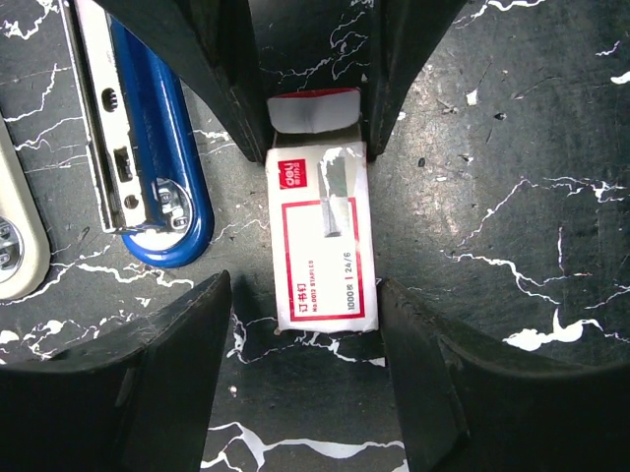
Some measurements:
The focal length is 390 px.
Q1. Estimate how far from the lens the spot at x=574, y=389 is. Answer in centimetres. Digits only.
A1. 4.4

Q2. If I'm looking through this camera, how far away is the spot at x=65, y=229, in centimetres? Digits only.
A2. 16.4

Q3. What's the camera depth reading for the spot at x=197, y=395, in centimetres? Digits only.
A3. 11.2

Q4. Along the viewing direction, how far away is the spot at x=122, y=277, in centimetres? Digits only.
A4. 16.1

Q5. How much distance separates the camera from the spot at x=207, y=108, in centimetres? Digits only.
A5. 15.9

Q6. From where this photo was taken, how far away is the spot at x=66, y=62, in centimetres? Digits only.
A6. 16.4

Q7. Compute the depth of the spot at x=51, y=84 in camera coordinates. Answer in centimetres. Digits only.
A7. 16.5

